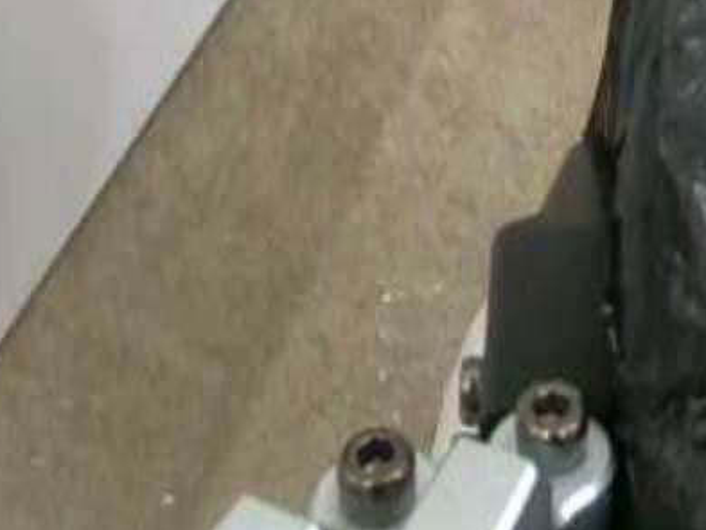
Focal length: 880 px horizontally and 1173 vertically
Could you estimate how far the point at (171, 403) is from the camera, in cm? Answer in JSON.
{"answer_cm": 57.6}

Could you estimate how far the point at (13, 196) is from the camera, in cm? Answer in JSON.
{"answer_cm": 54.4}

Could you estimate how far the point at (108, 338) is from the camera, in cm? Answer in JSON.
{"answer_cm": 59.0}

